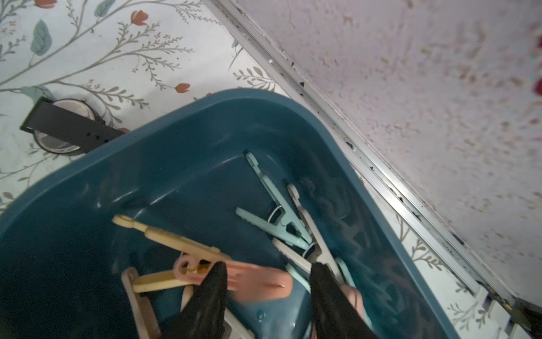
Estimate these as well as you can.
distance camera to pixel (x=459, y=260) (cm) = 22.2
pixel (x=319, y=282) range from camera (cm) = 8.4
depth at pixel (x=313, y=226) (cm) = 14.0
